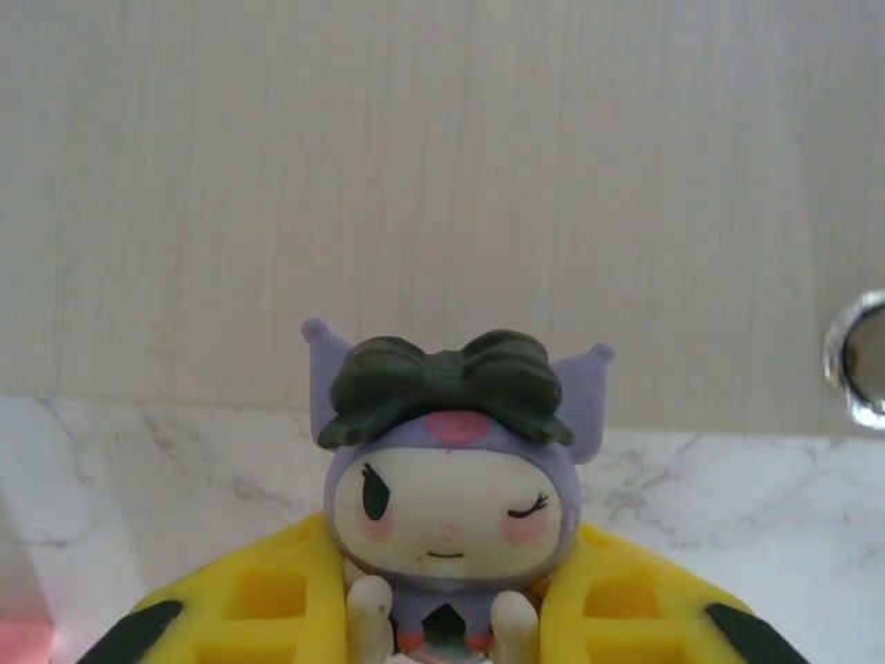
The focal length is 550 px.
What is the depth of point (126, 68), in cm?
11.2
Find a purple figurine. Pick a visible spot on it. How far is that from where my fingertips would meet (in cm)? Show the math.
Where the fingertips would meet: pixel (445, 546), depth ~ 9.3 cm
Purple figurine: pixel (452, 491), depth ~ 6.5 cm
Ahead = object depth - fingertip depth = 6.5 - 9.3 = -2.8 cm
Right of the fingertips ~ 0.1 cm
Down from the fingertips ~ -1.8 cm
Distance = sqrt(ahead**2 + right**2 + down**2) = sqrt((-2.8)**2 + 0.1**2 + (-1.8)**2) = 3.3 cm
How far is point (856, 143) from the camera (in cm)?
12.2
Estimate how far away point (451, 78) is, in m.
0.116
